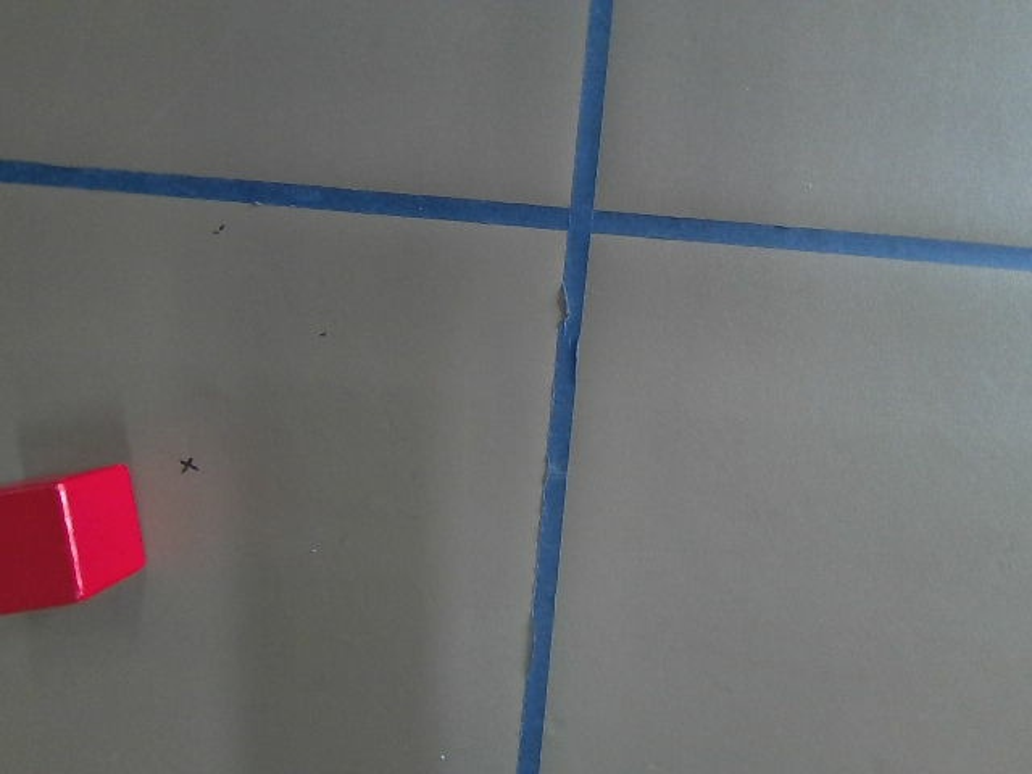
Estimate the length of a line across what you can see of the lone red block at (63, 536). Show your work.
Actual size ≈ 5.0 cm
Edge pixels: (53, 479), (76, 602)
Apparent size = √((76 − 53)² + (602 − 479)²) = 125 px
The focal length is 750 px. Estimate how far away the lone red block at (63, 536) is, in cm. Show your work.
Distance = focal length × actual size ÷ apparent size = 750 × 5.0 ÷ 125 = 30.0 cm
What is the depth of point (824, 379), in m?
0.337
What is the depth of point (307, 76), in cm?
32.9
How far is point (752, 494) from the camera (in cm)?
34.1
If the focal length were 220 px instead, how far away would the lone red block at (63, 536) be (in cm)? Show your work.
Distance = focal length × actual size ÷ apparent size = 220 × 5.0 ÷ 125 = 8.8 cm
